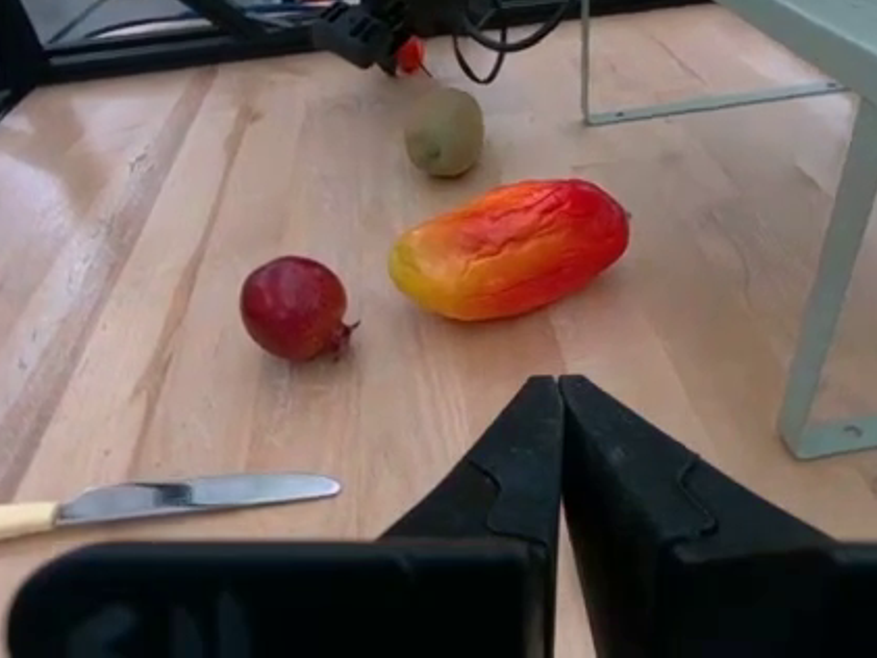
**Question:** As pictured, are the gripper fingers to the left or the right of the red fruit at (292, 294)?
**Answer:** right

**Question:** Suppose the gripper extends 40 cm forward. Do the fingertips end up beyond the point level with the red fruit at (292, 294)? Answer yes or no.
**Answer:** yes

